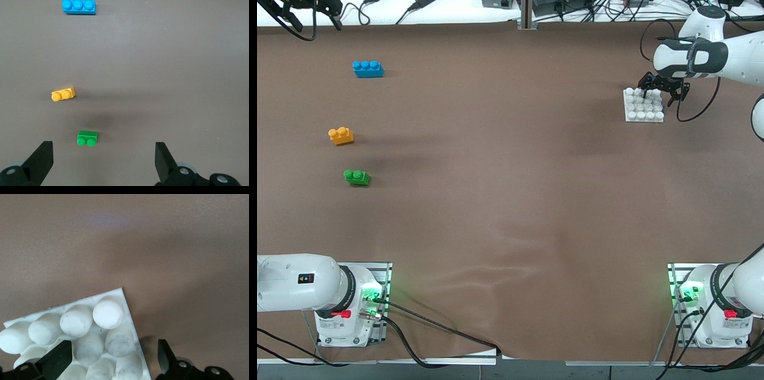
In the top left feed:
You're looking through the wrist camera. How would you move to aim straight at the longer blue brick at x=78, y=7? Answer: 98mm to the left; 245mm up
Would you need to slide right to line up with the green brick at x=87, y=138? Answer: no
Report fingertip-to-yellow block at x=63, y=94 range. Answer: about 399mm
